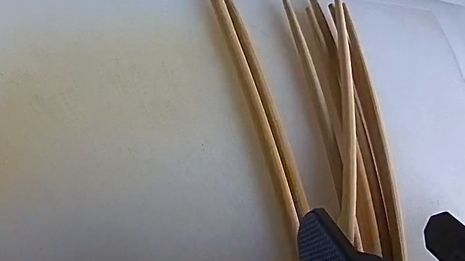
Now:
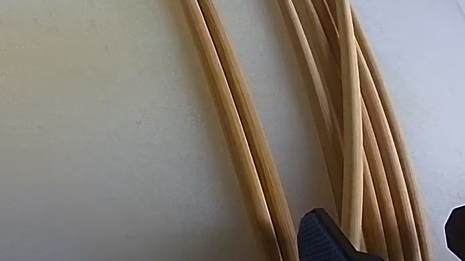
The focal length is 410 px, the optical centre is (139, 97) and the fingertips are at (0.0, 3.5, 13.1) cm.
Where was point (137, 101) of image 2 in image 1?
[199, 130]
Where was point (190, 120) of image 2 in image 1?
[238, 144]
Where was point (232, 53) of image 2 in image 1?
[268, 91]
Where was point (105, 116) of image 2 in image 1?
[176, 142]
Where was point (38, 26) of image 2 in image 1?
[119, 67]
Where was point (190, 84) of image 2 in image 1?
[237, 118]
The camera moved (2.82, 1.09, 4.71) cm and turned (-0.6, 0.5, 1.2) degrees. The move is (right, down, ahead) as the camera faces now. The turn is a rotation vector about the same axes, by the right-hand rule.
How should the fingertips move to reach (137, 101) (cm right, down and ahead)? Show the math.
Same point in image 1: (199, 130)
Lens distortion: small
Without the rotation = (199, 130) rotated by (0.6, -0.5, -1.2) degrees = (196, 124)
Parallax in x = 196 − 137 = 59 px
Pixels from centre = 196 − 139 = 57 px
Depth = (focal length × move right − pixels from centre × move ahead) / parallax = (410 × 2.82 − 57 × 4.71) / 59 = (1156.2 − 268.47) / 59 = 887.73 / 59 = 15.0 cm
Right of the camera = (x − centre x) × depth / focal length = (137 − 139) × 15.0 / 410 = -0.1 cm
Down from the camera = (y − centre y) × depth / focal length = (101 − 97) × 15.0 / 410 = 0.1 cm
Offset = (right, down, depth) − fingertips = (-0.1, 0.1, 15.0) − (0.0, 3.5, 13.1) = (-0.1, -3.4, 1.9) cm
Between the fingers? no
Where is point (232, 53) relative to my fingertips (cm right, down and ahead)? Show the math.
Same point in image 1: (268, 91)
Lens distortion: too large to triangulate
Depth by eye ≈ 15.3 cm
Right of the camera = (x − centre x) × depth / focal length = (232 − 139) × 15.3 / 410 = 3.5 cm
Down from the camera = (y − centre y) × depth / focal length = (53 − 97) × 15.3 / 410 = -1.6 cm
Offset = (right, down, depth) − fingertips = (3.5, -1.6, 15.3) − (0.0, 3.5, 13.1) = (3.5, -5.1, 2.2) cm
Between the fingers? no
